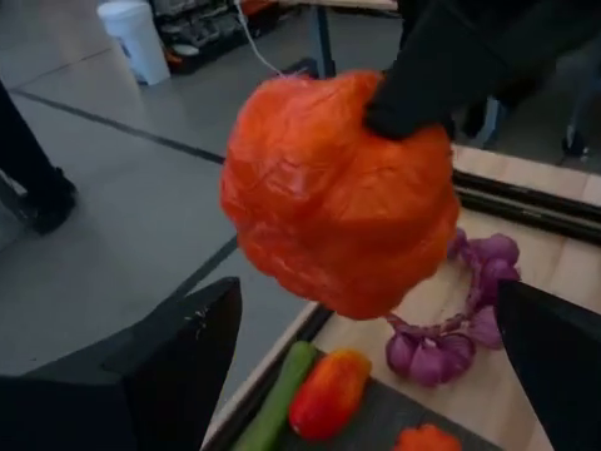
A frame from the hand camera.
What's the camera depth reading for the point at (31, 241)? No need to be exact.
approximately 2.3 metres
How far is the orange at pixel (337, 188) from me, looking through this camera? No need to be exact.
approximately 0.1 metres
From the camera's viewpoint, is the point at (491, 23) closer in than the point at (1, 300)? (yes/no)
yes
Estimate how far the orange at pixel (337, 188) lies from the point at (329, 421) in the physical scene. No need to be exact.
approximately 0.4 metres
